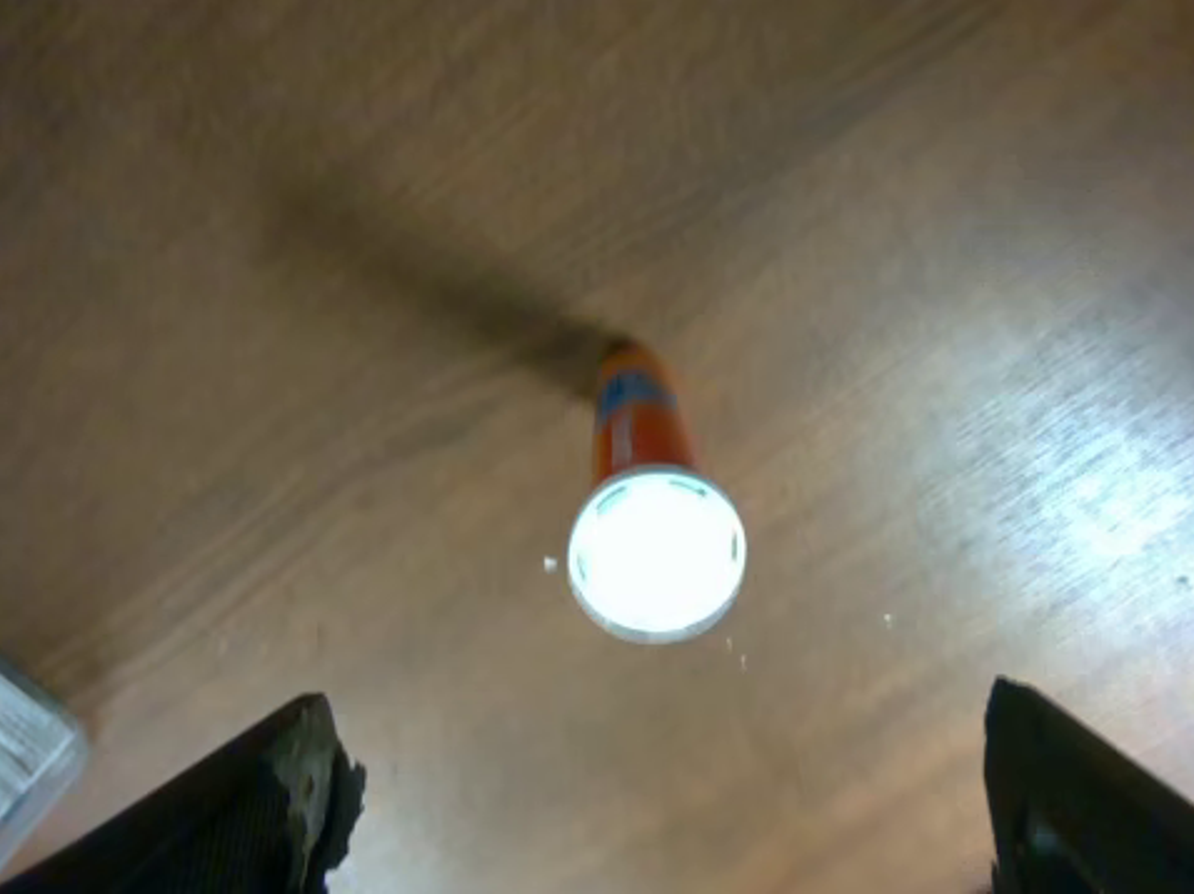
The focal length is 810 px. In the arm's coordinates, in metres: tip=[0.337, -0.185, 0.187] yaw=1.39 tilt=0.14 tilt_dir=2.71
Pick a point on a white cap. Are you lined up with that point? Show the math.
White cap: pixel (655, 558)
Spot straight below the gripper: (619, 530)
Offset right in the picture ≈ 0.007 m
Offset up in the picture ≈ -0.006 m
Picture right, in the arm's axes = (cos(yaw), sin(yaw)) = (cos(1.39), sin(1.39)) = (0.180, 0.984)
Picture up, in the arm's axes = (-sin(yaw), cos(yaw)) = (-0.984, 0.180)
Move = offset right × picture right + offset up × picture up = 0.007 × (0.180, 0.984) + (-0.006) × (-0.984, 0.180) = (0.007, 0.006) m
Goal = tip + move = (0.337, -0.185) + (0.007, 0.006) = (0.344, -0.179) m
Distance to move = √(0.007² + 0.006²) = 0.009 m
Lined up (within 0.02 m)? 0.009 < 0.02, so yes
